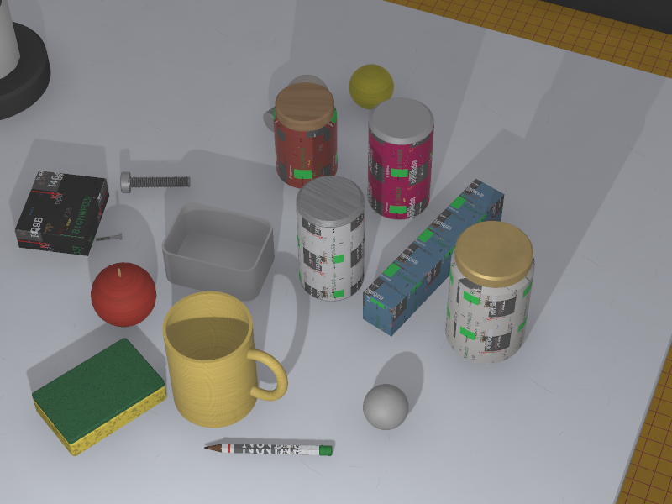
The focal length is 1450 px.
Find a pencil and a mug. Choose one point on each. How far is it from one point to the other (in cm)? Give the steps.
Pencil: pixel (272, 448), depth ≈ 134.2 cm
Mug: pixel (221, 379), depth ≈ 131.0 cm
Offset in the image plane ≈ 8.1 cm
Depth offset = 134.2 − 131.0 = 3.2 cm
Total distance = √(offset in the image plane² + depth offset²) = √(8.1² + 3.2²) = 8.7 cm
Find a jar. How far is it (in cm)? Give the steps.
Position in the image: (489, 291)
Edges: (448, 287), (529, 296)
Size in pixels = √((529 − 448)² + (296 − 287)²) = 81 px
True size ≈ 7.5 cm
Distance = focal length × true size / size in pixels = 1450 × 7.5 / 81 = 134.3 cm
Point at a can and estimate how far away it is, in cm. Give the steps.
Position in the image: (400, 158)
Edges: (397, 219), (402, 98)
Size in pixels = √((402 − 397)² + (219 − 98)²) = 121 px
True size ≈ 13.2 cm
Distance = focal length × true size / size in pixels = 1450 × 13.2 / 121 = 158.2 cm
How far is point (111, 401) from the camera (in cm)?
135.4
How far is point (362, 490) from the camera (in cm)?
132.3
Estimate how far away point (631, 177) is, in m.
1.57
